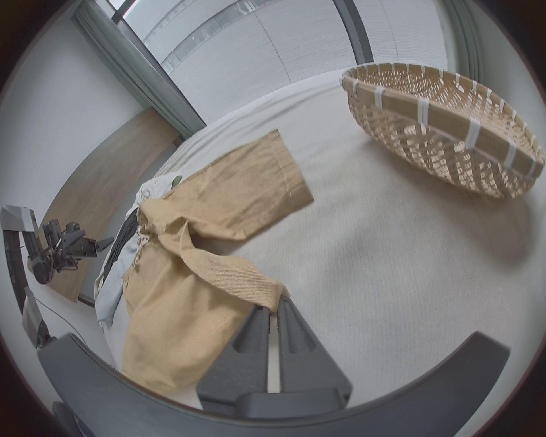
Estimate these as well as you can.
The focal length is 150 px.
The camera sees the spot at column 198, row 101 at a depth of 977 millimeters.
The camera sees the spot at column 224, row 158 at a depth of 339 millimeters.
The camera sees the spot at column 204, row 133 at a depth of 809 millimeters.
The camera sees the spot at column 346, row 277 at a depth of 98 millimeters.
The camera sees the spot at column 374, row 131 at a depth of 110 millimeters.
